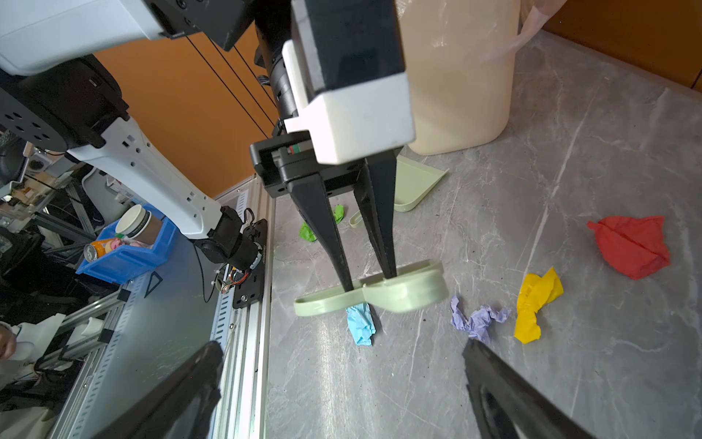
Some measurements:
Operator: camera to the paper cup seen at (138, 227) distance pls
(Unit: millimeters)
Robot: Maybe 695 mm.
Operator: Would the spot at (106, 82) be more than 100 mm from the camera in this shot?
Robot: yes
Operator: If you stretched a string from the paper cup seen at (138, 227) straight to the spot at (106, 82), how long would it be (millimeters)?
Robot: That's roughly 531 mm.
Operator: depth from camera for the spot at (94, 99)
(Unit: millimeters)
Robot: 282 mm from the camera.
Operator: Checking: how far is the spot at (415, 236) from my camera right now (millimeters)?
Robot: About 412 mm from the camera.
